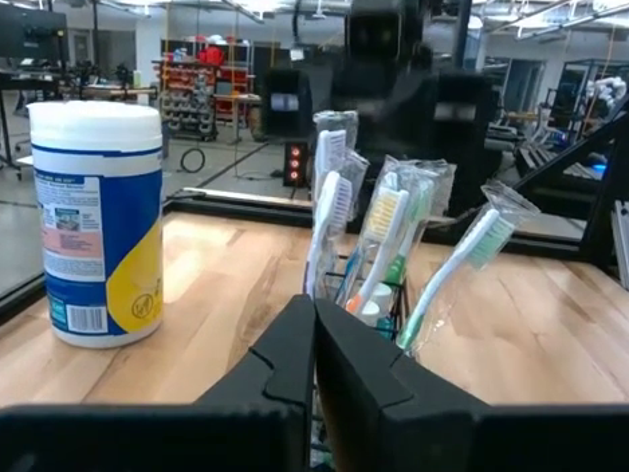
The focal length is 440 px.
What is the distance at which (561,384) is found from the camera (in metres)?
0.42

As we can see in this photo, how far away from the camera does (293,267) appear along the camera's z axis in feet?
1.98

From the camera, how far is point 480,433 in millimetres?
39

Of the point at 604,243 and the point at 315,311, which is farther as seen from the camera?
the point at 604,243

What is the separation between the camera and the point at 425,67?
0.33 meters

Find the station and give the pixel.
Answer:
(369, 283)

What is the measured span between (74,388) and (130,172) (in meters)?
0.18

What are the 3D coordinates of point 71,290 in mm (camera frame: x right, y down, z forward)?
(-210, 47, 356)

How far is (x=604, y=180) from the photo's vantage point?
2.301ft

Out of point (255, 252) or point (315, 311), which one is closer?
point (315, 311)

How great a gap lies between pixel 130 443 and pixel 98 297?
0.37 meters

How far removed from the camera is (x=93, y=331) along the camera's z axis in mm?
368

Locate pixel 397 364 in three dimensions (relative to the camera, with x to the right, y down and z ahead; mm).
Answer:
(13, 21, 71)

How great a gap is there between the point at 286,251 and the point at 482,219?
17.04 inches

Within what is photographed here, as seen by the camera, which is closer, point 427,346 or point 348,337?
point 348,337

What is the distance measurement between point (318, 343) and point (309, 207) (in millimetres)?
714

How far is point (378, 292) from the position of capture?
31.8 cm

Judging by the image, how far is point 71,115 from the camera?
1.032 feet
